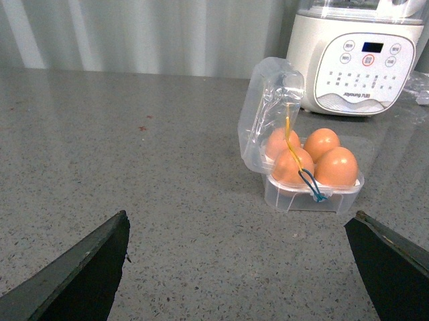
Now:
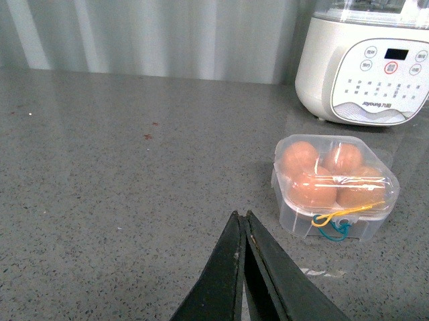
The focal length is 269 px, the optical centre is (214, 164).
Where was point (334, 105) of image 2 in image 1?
[317, 97]
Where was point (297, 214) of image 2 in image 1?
[279, 190]
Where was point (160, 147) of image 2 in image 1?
[154, 137]
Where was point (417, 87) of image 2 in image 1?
[393, 78]
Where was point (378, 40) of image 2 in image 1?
[355, 34]
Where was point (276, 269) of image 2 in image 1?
on the gripper
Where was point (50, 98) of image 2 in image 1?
[47, 95]
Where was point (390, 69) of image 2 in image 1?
[367, 61]
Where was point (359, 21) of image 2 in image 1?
[339, 17]
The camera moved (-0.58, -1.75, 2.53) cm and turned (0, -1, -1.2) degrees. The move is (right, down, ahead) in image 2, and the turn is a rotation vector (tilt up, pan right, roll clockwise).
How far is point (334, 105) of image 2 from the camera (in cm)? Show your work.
Match in image 1: (317, 97)
Lens distortion: small
With the camera's turn undone = (317, 97) rotated by (0, 1, 1.2) degrees = (324, 99)
Shift in x = 324 - 334 = -10 px
Pixels from centre = 324 - 214 = 110 px
Depth = (focal length * move right - pixels from centre * move ahead) / shift = (269 * (-0.58) - 110 * 2.53) / (-10) = (-156.02 - 278.3) / (-10) = -434.32 / (-10) = 43.4 cm
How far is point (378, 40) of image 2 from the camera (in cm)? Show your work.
Match in image 1: (355, 34)
Lens distortion: small
With the camera's turn undone = (355, 34) rotated by (0, 1, 1.2) degrees = (364, 36)
Shift in x = 364 - 378 = -14 px
Pixels from centre = 364 - 214 = 150 px
Depth = (focal length * move right - pixels from centre * move ahead) / shift = (269 * (-0.58) - 150 * 2.53) / (-14) = (-156.02 - 379.5) / (-14) = -535.52 / (-14) = 38.3 cm
